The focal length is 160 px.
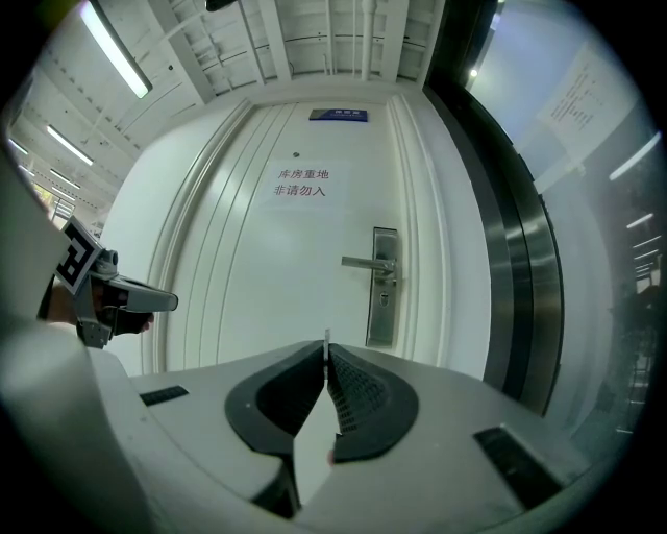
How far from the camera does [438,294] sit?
1.180 ft

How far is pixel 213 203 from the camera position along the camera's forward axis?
1.682ft

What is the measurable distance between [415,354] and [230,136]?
1.189m

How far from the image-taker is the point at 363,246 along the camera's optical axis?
17.77 inches

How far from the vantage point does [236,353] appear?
0.385m

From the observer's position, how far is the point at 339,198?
1.617 feet

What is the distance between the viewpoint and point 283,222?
0.477m

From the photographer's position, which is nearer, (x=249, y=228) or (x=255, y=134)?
(x=249, y=228)

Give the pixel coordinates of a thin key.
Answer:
(327, 337)

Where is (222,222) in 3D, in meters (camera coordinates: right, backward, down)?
(-0.398, -0.488, -0.156)

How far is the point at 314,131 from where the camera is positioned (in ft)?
1.937

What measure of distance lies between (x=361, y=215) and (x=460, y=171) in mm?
499

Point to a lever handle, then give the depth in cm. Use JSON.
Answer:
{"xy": [368, 263], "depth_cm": 36.7}

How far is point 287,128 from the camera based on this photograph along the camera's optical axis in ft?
1.992

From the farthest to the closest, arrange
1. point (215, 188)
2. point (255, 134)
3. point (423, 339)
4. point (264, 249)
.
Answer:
point (255, 134) > point (215, 188) > point (264, 249) > point (423, 339)

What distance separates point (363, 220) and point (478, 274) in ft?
1.343

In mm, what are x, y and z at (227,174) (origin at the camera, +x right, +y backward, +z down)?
(-453, -547, -393)

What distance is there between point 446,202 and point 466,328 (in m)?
0.403

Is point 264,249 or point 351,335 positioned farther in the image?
point 264,249
